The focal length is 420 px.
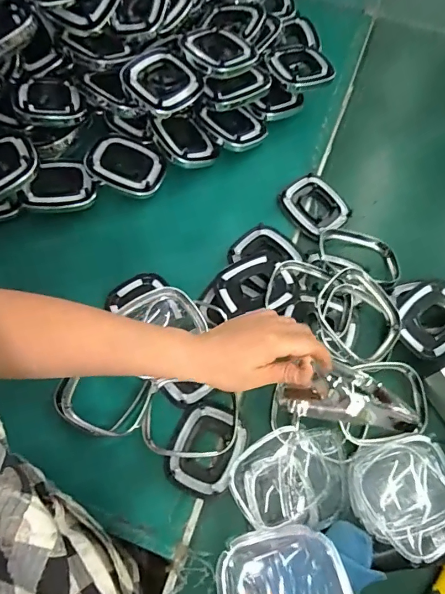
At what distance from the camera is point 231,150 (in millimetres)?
687

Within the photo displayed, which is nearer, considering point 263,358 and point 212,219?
point 263,358

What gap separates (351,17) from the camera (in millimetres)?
830

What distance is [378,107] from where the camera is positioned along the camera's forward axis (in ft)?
2.447

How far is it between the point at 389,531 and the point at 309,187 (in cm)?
49.0

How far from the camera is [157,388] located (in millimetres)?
561

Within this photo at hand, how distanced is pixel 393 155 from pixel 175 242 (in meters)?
0.403

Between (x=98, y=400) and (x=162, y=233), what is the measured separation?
27.2cm

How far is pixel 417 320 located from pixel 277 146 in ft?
1.161

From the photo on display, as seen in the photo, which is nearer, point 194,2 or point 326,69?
point 326,69

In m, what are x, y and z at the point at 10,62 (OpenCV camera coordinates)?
(-0.302, -0.333, 0.625)

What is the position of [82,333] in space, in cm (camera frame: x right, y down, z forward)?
(-12.6, 3.4, 38.4)

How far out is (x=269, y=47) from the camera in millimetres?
714

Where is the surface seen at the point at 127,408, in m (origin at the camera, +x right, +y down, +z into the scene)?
(-0.122, 0.144, 0.545)

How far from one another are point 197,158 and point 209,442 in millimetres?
428

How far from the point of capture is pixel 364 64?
30.91 inches

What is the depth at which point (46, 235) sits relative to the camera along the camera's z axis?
2.148ft

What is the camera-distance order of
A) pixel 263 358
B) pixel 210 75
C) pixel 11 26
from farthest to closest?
pixel 210 75 → pixel 11 26 → pixel 263 358

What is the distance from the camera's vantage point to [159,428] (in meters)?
0.541

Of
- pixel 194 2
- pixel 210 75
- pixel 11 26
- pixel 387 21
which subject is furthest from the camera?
pixel 387 21

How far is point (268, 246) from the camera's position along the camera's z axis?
2.082 feet

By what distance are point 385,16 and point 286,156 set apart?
1.371 feet
